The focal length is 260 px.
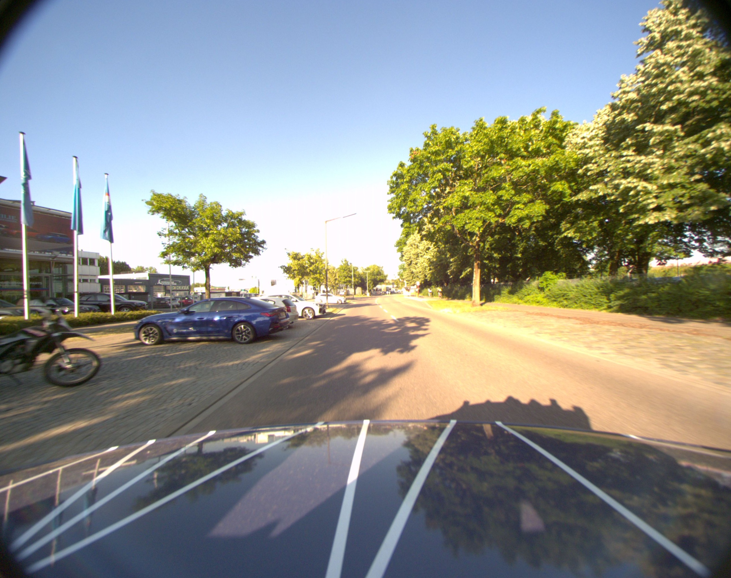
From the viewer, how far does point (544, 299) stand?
18.3m

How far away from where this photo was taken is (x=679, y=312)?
10413 millimetres

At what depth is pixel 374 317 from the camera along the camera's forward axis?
57.3ft

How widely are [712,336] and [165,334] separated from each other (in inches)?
660

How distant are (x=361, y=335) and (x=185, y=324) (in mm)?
5683

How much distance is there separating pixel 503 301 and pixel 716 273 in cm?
1325

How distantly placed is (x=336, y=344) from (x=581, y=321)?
1177cm

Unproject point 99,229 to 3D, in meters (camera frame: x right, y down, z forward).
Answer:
(-14.71, -3.45, 14.11)

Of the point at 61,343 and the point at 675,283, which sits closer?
the point at 61,343

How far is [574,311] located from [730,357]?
1039 cm

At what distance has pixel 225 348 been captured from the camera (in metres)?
7.97

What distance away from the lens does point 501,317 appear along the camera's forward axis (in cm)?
1528

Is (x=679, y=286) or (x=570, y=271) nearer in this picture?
(x=679, y=286)

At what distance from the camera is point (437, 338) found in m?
9.17

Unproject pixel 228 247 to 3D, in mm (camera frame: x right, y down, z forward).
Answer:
(-9067, -2902, 16805)

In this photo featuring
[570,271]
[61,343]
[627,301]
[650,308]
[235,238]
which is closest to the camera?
[61,343]

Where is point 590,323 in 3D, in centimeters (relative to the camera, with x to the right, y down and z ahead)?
(984, 139, 1130)

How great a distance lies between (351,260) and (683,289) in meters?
50.5

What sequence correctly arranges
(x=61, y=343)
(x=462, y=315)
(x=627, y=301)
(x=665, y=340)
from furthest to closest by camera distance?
(x=462, y=315) → (x=627, y=301) → (x=665, y=340) → (x=61, y=343)

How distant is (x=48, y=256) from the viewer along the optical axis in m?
17.5

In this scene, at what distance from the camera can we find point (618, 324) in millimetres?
10614

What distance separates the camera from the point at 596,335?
352 inches

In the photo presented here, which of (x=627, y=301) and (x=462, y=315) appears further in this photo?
(x=462, y=315)
